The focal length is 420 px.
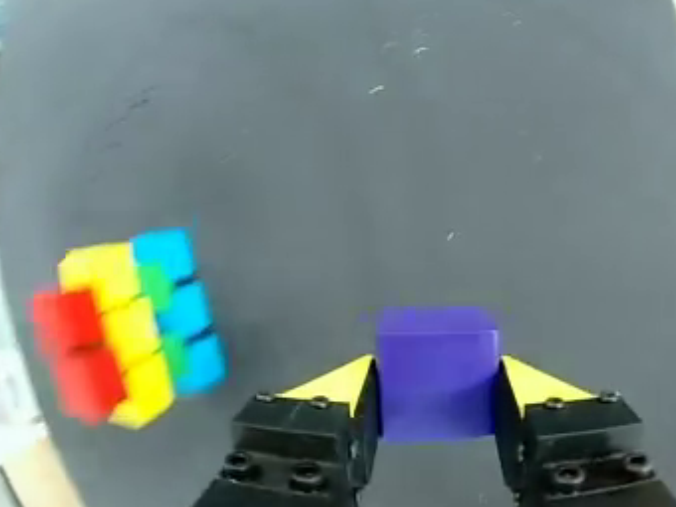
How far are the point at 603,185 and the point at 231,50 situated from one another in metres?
0.250

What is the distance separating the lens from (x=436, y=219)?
22.6 cm

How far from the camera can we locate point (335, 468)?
0.241ft

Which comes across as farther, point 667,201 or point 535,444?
point 667,201

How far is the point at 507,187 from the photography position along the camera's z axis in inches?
8.34

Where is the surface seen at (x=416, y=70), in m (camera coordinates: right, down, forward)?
(0.042, -0.104, 0.219)

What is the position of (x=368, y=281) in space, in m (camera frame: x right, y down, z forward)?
(0.017, 0.016, 0.241)

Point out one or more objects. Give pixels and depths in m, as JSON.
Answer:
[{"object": "purple cube", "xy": [436, 370], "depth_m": 0.102}, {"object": "black table", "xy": [378, 16], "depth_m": 0.222}]

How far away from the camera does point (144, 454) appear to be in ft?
1.070

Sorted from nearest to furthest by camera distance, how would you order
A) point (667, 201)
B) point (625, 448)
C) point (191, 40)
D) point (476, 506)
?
1. point (625, 448)
2. point (667, 201)
3. point (476, 506)
4. point (191, 40)

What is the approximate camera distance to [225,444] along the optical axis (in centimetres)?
29.2

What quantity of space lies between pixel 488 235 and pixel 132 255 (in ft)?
0.667

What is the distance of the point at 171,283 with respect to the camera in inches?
9.97

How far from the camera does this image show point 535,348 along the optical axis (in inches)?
8.52

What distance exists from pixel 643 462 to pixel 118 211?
1.116 feet

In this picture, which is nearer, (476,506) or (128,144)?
(476,506)

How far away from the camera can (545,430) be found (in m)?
0.070

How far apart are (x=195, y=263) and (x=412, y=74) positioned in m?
0.186
